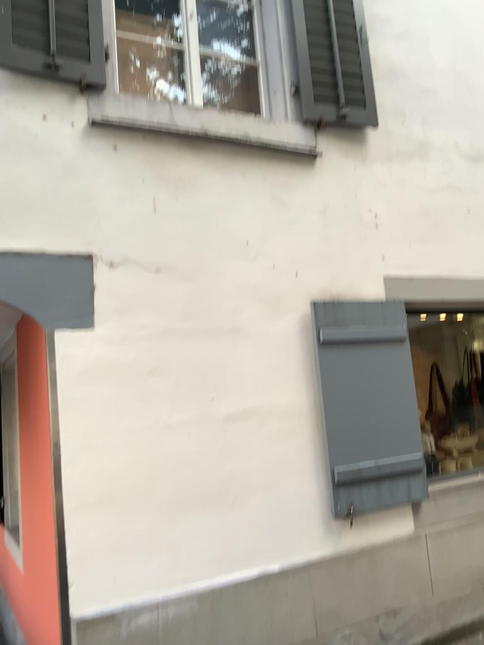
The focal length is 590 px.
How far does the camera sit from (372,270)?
369 centimetres

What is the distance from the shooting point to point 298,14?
3.68 m

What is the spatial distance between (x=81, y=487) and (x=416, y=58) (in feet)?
12.1

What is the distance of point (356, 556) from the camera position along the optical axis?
3292 millimetres

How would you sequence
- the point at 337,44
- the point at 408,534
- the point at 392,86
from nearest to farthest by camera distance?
1. the point at 408,534
2. the point at 337,44
3. the point at 392,86

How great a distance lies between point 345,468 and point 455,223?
1.94 metres

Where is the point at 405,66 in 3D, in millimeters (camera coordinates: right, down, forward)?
(1177, -1837, 4168)

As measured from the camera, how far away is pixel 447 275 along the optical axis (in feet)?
12.9

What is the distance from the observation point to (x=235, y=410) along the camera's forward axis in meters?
3.14

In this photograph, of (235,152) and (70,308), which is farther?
(235,152)

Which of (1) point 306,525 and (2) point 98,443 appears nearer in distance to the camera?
(2) point 98,443

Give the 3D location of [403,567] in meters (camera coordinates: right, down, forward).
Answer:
(0.93, 1.42, 3.42)

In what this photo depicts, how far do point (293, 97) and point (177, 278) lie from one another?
1453mm

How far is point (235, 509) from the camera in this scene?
3.04 meters

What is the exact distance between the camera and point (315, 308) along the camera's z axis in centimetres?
339

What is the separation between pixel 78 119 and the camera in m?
2.98

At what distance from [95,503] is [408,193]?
2.79 meters

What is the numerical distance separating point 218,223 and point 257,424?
1.13 metres

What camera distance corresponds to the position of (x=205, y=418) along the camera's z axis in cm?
306

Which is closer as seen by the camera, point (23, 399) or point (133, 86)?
point (23, 399)

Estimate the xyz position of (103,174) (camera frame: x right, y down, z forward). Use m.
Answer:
(-0.71, -0.76, 3.02)

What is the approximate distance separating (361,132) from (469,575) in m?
2.89

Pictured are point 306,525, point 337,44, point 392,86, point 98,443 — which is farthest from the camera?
point 392,86
